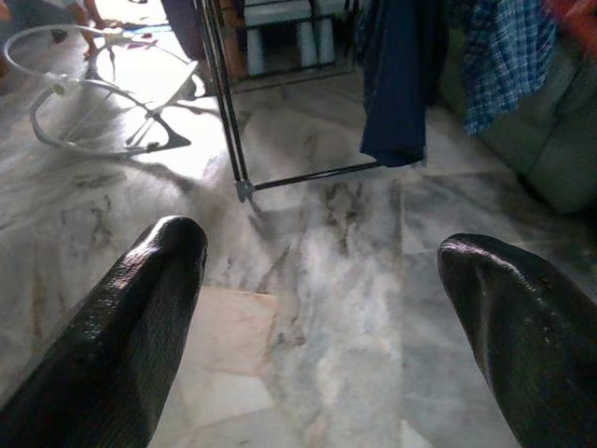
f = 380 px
(1) Distance of the spot at column 537, row 366 from the lens? Reply in plain English.
Solution: Close to 2.6 in.
(2) From the camera's point of view, which is nearer: the spot at column 303, row 269 or the spot at column 169, row 335? Reply in plain English.
Solution: The spot at column 169, row 335 is nearer.
(3) Work out how far the spot at column 16, row 256 is from the camera's viewpoint. Reply in plain English.
Solution: The spot at column 16, row 256 sits about 41.6 in away.
(4) how far apart the spot at column 537, row 366 and the spot at column 16, row 256
Reply in plain English.
Solution: My estimate is 51.2 in.
(5) Looking at this photo, what's the depth of the spot at column 137, row 175? Reply in plain English.
Solution: Its depth is about 49.9 in.
(6) I want the depth gap: how far behind the spot at column 298, row 227 is the spot at column 262, row 175? Reply in plain English.
Solution: 6.6 in, approximately.
(7) Between the spot at column 298, row 227 and the spot at column 169, row 335, what's the distance? Reply in plain English.
Solution: Just about 38.8 in.
